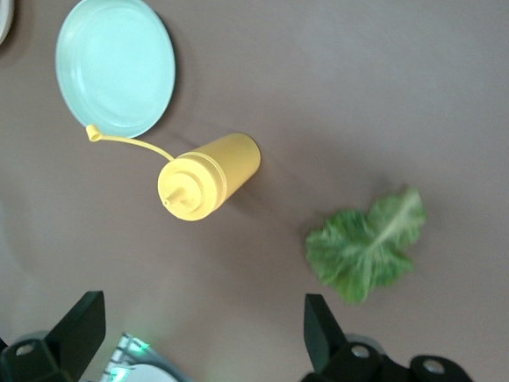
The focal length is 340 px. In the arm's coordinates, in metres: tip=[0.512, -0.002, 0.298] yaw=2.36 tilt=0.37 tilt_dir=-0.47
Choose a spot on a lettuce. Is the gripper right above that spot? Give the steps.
Lettuce: at (369, 247)
Spot straight below the gripper: (301, 173)
Error right in the picture ≈ 0.089 m
Error up in the picture ≈ -0.085 m
Picture right, in the arm's axes = (cos(yaw), sin(yaw)) = (cos(2.36), sin(2.36)) = (-0.710, 0.704)
Picture up, in the arm's axes = (-sin(yaw), cos(yaw)) = (-0.704, -0.710)
Move = error right · picture right + error up · picture up = 0.089 · (-0.710, 0.704) + (-0.085) · (-0.704, -0.710) = (-0.003, 0.123) m
Goal = tip + move = (0.512, -0.002) + (-0.003, 0.123) = (0.509, 0.121) m
Length of the move = √((-0.003)² + 0.123²) = 0.123 m
Lined up (within 0.02 m)? 0.123 ≥ 0.02, so no
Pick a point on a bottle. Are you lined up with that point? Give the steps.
Bottle: at (211, 176)
Spot straight below the gripper: (301, 173)
Error right in the picture ≈ -0.058 m
Error up in the picture ≈ 0.027 m
Picture right, in the arm's axes = (cos(yaw), sin(yaw)) = (cos(2.36), sin(2.36)) = (-0.710, 0.704)
Picture up, in the arm's axes = (-sin(yaw), cos(yaw)) = (-0.704, -0.710)
Move = error right · picture right + error up · picture up = -0.058 · (-0.710, 0.704) + 0.027 · (-0.704, -0.710) = (0.022, -0.060) m
Goal = tip + move = (0.512, -0.002) + (0.022, -0.060) = (0.534, -0.062) m
Length of the move = √(0.022² + (-0.060)²) = 0.064 m
Lined up (within 0.02 m)? 0.064 ≥ 0.02, so no
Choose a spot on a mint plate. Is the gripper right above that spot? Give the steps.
Mint plate: at (116, 62)
Spot straight below the gripper: (301, 173)
Error right in the picture ≈ -0.268 m
Error up in the picture ≈ 0.150 m
Picture right, in the arm's axes = (cos(yaw), sin(yaw)) = (cos(2.36), sin(2.36)) = (-0.710, 0.704)
Picture up, in the arm's axes = (-sin(yaw), cos(yaw)) = (-0.704, -0.710)
Move = error right · picture right + error up · picture up = -0.268 · (-0.710, 0.704) + 0.150 · (-0.704, -0.710) = (0.085, -0.295) m
Goal = tip + move = (0.512, -0.002) + (0.085, -0.295) = (0.597, -0.297) m
Length of the move = √(0.085² + (-0.295)²) = 0.307 m
Lined up (within 0.02 m)? 0.307 ≥ 0.02, so no
